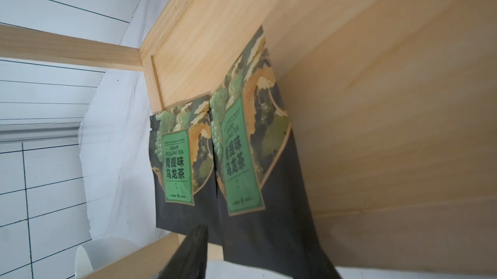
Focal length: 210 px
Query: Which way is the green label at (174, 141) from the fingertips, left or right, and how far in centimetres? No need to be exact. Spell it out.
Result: left by six centimetres
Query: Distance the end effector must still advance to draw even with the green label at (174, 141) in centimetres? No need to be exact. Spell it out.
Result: seven centimetres
